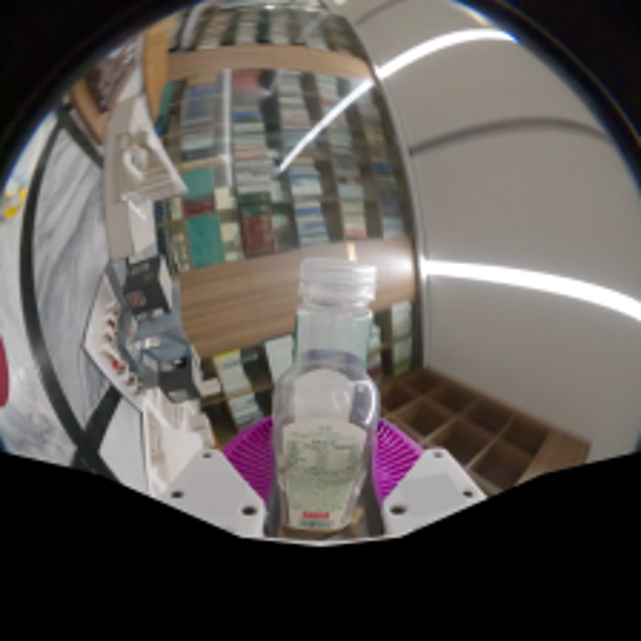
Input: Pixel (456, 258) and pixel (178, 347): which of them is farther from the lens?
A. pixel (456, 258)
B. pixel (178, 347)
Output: A. pixel (456, 258)
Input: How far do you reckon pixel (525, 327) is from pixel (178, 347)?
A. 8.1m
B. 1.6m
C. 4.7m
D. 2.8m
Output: D. 2.8m
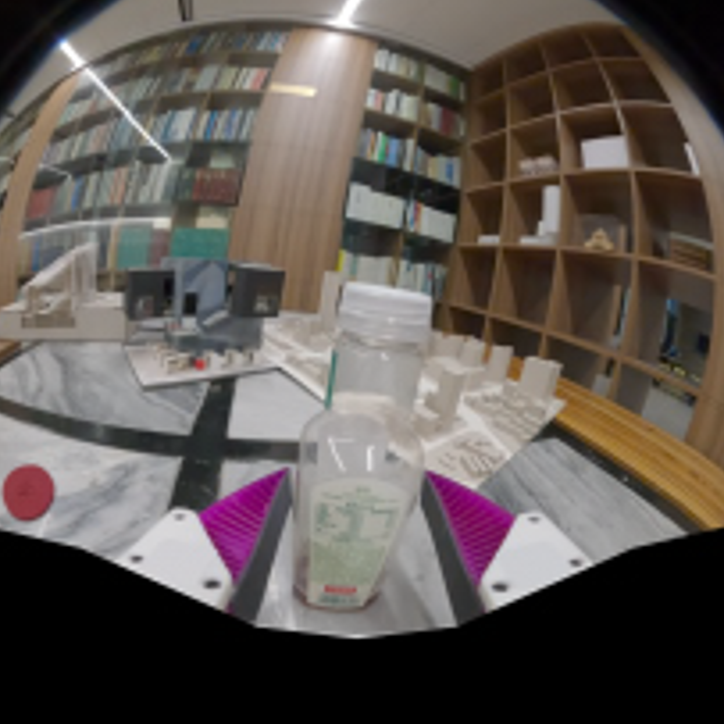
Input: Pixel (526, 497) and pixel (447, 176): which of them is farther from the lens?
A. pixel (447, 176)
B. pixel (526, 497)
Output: A. pixel (447, 176)
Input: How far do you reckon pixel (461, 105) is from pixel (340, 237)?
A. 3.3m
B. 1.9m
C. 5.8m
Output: B. 1.9m
